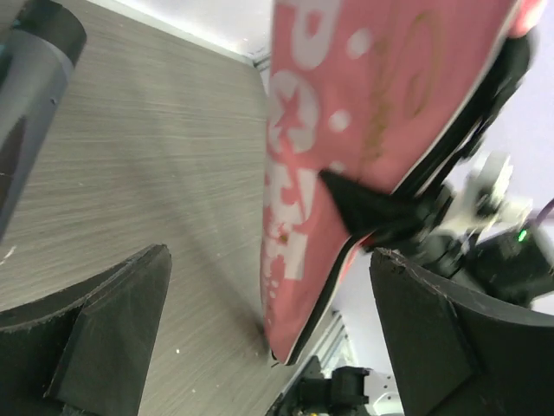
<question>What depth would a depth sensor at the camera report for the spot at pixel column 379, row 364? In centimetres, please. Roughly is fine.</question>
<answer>About 94 centimetres</answer>
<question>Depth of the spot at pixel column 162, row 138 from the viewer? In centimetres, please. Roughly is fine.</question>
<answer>About 54 centimetres</answer>
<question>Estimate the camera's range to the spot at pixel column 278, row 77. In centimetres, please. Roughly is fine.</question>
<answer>About 36 centimetres</answer>
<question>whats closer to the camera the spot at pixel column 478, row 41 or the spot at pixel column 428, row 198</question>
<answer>The spot at pixel column 478, row 41</answer>
